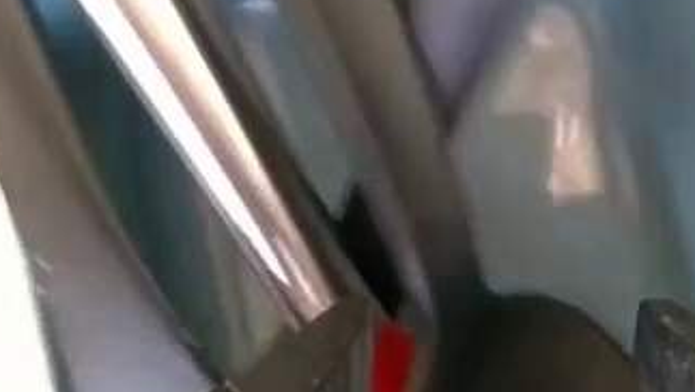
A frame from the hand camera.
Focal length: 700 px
The difference in camera distance, the spot at pixel (605, 37) minus the spot at pixel (194, 126), is 0.05 m.
Going straight from the grey-blue tray at (665, 151) to the spot at pixel (465, 46) covers 0.08 m.
The camera depth at the grey-blue tray at (665, 151) is 0.16 m.
The spot at pixel (315, 54) and the spot at pixel (110, 390) differ in depth, and the closer of them is the spot at pixel (315, 54).
